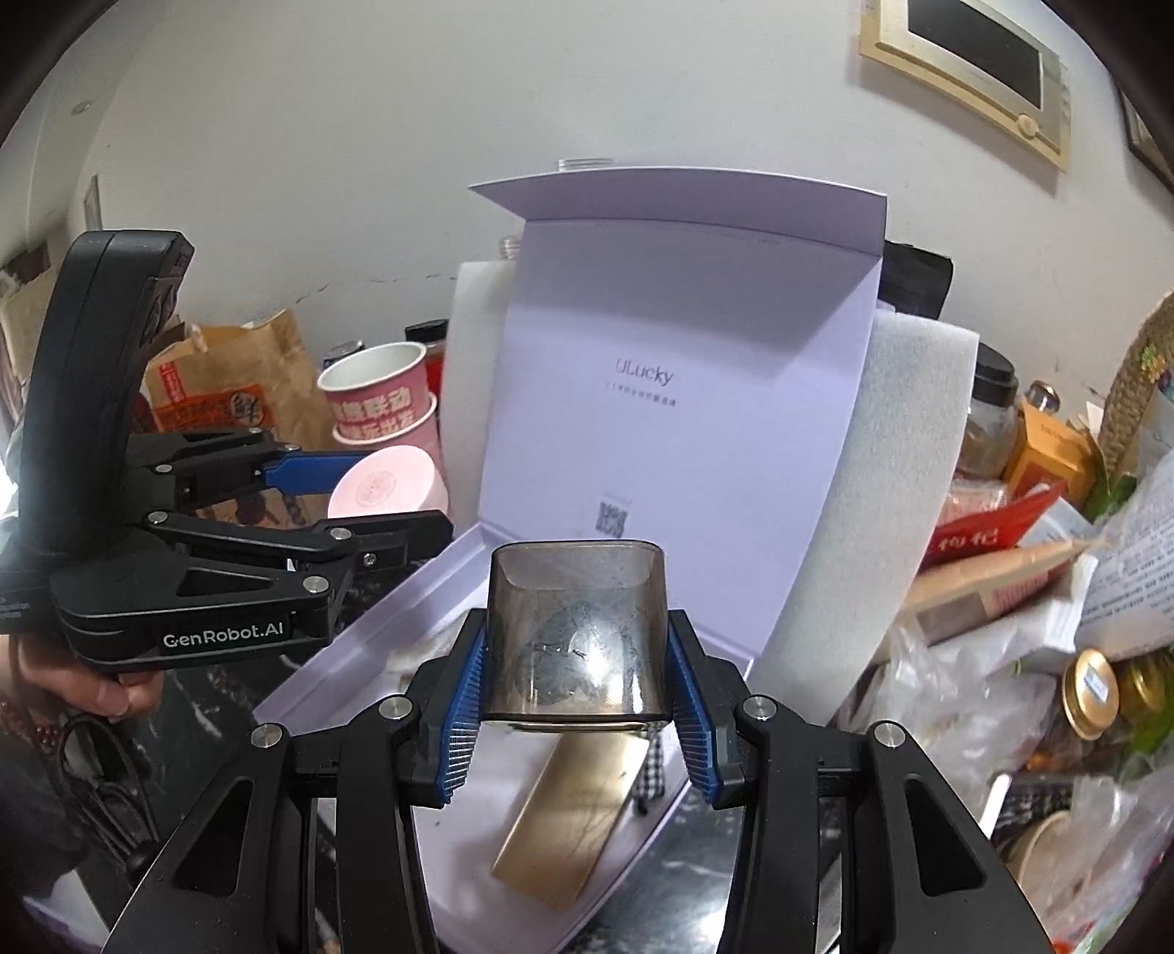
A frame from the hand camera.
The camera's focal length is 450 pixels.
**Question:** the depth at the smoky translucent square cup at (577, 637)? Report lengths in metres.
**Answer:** 0.10 metres

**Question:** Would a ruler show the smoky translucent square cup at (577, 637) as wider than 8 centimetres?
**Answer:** no

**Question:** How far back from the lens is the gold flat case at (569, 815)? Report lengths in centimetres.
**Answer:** 18 centimetres

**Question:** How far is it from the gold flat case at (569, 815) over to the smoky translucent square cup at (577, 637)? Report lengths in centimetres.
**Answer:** 14 centimetres

